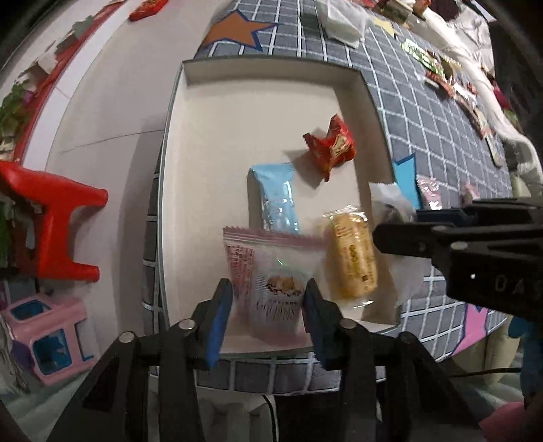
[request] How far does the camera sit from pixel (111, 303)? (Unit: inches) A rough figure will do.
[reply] 27in
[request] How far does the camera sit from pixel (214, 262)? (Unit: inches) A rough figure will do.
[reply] 7in
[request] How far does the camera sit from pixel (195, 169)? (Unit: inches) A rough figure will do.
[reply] 7in
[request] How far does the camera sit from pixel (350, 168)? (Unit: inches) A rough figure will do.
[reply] 8in
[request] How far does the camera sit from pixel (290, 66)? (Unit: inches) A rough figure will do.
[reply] 7in
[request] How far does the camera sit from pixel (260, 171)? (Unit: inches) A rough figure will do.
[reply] 7in
